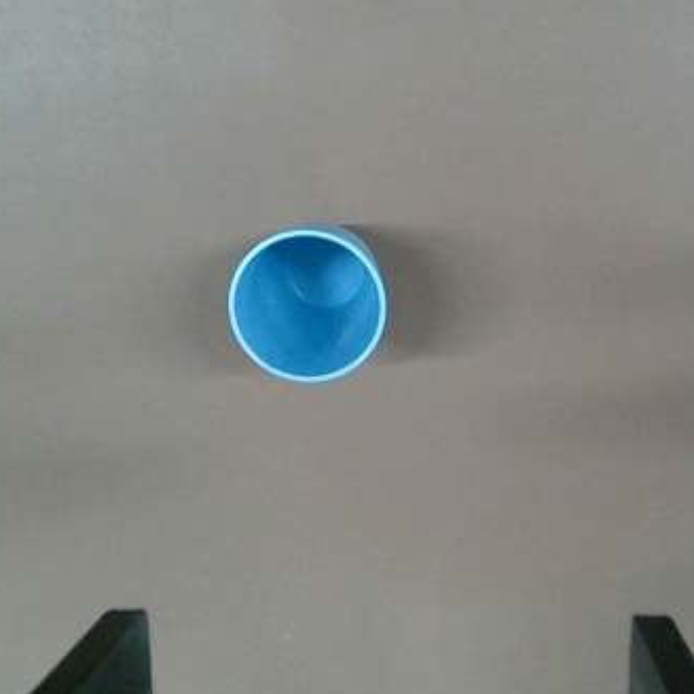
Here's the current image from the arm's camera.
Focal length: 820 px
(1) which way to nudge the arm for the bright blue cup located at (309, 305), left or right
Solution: Hmm, left.
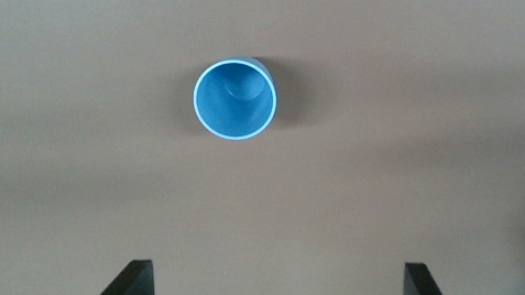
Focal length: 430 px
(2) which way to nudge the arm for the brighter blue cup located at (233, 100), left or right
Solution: Hmm, left.
